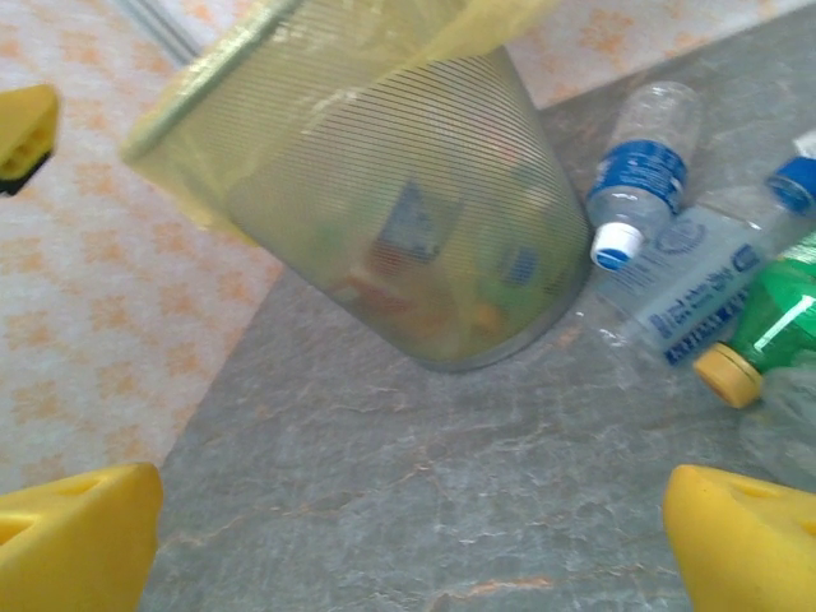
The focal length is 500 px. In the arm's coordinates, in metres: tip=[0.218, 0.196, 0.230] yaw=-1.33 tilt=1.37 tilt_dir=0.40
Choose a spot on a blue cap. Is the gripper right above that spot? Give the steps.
Blue cap: at (792, 181)
Where the gripper would land: below the image
Error right in the image ≈ 0.146 m
Error up in the image ≈ 0.213 m
Image right, in the arm's axes = (cos(yaw), sin(yaw)) = (cos(-1.33), sin(-1.33)) = (0.238, -0.971)
Image up, in the arm's axes = (-sin(yaw), cos(yaw)) = (0.971, 0.238)
Move = error right × image right + error up × image up = 0.146 × (0.238, -0.971) + 0.213 × (0.971, 0.238) = (0.242, -0.091) m
New position = tip + move = (0.218, 0.196) + (0.242, -0.091) = (0.460, 0.105) m
Distance to move = √(0.242² + (-0.091)²) = 0.259 m
Lined up (within 0.02 m)? 0.259 ≥ 0.02, so no
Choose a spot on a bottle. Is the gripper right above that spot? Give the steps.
Bottle: at (635, 196)
Where the gripper would land: below the image
Error right in the image ≈ 0.072 m
Error up in the image ≈ 0.259 m
Image right, in the arm's axes = (cos(yaw), sin(yaw)) = (cos(-1.33), sin(-1.33)) = (0.238, -0.971)
Image up, in the arm's axes = (-sin(yaw), cos(yaw)) = (0.971, 0.238)
Move = error right × image right + error up × image up = 0.072 × (0.238, -0.971) + 0.259 × (0.971, 0.238) = (0.269, -0.008) m
New position = tip + move = (0.218, 0.196) + (0.269, -0.008) = (0.487, 0.188) m
Distance to move = √(0.269² + (-0.008)²) = 0.269 m
Lined up (within 0.02 m)? 0.269 ≥ 0.02, so no
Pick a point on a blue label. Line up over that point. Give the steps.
Blue label: at (644, 165)
Where the gripper would land: below the image
Error right in the image ≈ 0.088 m
Error up in the image ≈ 0.278 m
Image right, in the arm's axes = (cos(yaw), sin(yaw)) = (cos(-1.33), sin(-1.33)) = (0.238, -0.971)
Image up, in the arm's axes = (-sin(yaw), cos(yaw)) = (0.971, 0.238)
Move = error right × image right + error up × image up = 0.088 × (0.238, -0.971) + 0.278 × (0.971, 0.238) = (0.291, -0.019) m
New position = tip + move = (0.218, 0.196) + (0.291, -0.019) = (0.509, 0.177) m
Distance to move = √(0.291² + (-0.019)²) = 0.292 m
Lined up before the move (within 0.02 m)? 0.292 ≥ 0.02, so no
